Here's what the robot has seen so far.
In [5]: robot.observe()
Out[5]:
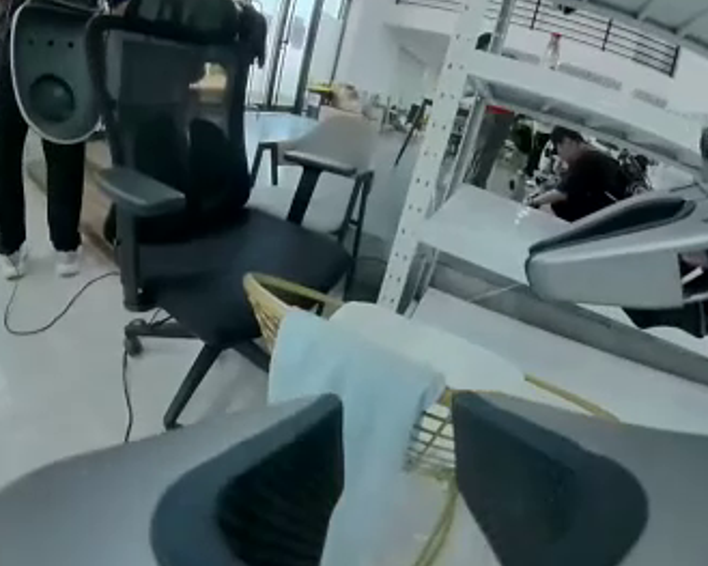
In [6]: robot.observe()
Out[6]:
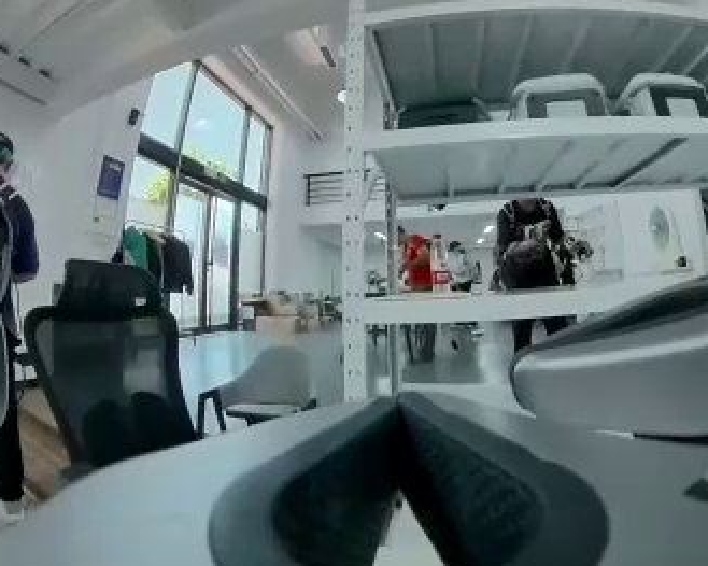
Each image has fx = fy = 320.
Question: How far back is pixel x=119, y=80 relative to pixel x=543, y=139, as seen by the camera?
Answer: about 133.3 cm

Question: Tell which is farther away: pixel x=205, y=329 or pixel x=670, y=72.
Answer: pixel x=205, y=329

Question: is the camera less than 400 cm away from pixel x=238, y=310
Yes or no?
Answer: no

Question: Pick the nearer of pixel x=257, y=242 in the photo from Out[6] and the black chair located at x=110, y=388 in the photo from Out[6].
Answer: the black chair located at x=110, y=388 in the photo from Out[6]

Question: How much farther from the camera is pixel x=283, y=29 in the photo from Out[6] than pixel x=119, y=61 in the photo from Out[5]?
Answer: 101.5 cm

